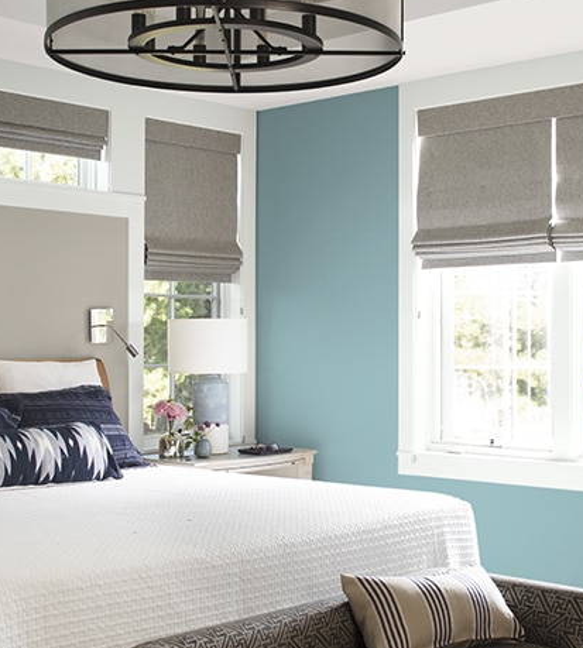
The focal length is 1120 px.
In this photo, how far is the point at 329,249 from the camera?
5709mm

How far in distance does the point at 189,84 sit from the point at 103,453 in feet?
5.23

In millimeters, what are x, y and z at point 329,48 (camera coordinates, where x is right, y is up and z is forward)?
(103, 741, 3029)

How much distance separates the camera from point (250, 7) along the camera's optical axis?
2.53m

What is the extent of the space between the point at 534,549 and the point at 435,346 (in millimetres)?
1092

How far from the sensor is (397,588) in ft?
9.69

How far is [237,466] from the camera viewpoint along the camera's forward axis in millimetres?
5246

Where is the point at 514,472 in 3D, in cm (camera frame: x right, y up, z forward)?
(99, -66, 491)

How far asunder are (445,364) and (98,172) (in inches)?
74.2

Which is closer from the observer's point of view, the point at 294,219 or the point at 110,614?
the point at 110,614

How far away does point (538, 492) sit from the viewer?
483cm

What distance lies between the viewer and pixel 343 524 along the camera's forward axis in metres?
3.36

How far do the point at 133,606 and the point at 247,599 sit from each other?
39cm

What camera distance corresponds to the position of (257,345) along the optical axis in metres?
6.05

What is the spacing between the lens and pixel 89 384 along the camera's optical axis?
16.0 feet

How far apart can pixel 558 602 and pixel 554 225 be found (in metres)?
2.14

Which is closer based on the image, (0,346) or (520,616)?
(520,616)

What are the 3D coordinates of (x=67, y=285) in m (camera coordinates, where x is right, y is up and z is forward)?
(-1.01, 0.17, 5.13)

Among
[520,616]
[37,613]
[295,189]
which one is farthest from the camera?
[295,189]

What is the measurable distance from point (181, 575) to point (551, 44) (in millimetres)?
2860

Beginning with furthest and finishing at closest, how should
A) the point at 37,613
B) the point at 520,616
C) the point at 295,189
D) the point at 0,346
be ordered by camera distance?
the point at 295,189 → the point at 0,346 → the point at 520,616 → the point at 37,613

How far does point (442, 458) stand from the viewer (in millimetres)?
5184

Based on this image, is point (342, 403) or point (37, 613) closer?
point (37, 613)
